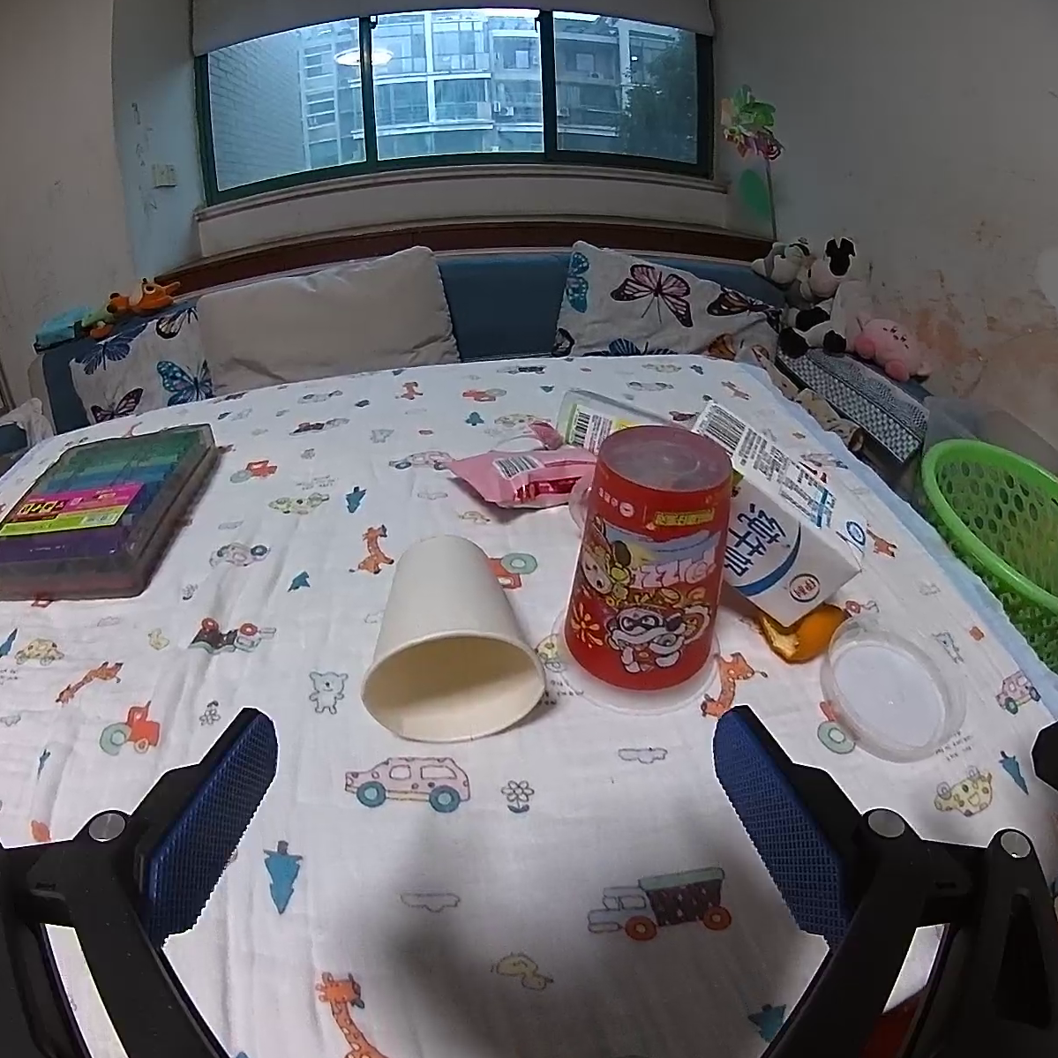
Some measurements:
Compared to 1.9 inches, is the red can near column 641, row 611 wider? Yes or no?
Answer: Yes.
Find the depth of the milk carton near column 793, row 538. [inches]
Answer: 8.8
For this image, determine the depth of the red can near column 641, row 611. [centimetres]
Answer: 21.9
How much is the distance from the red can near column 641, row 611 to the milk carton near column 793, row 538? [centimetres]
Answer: 8.4
